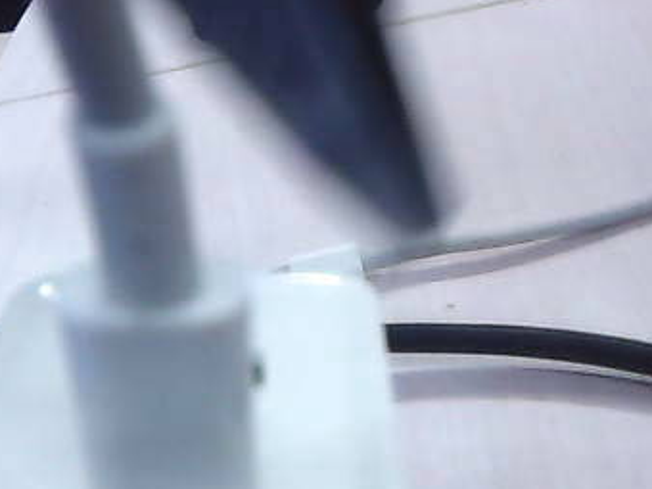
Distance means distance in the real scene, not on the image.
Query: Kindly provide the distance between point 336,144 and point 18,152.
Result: 273 mm.
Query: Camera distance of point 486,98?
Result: 300 mm.
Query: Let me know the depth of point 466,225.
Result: 252 mm.
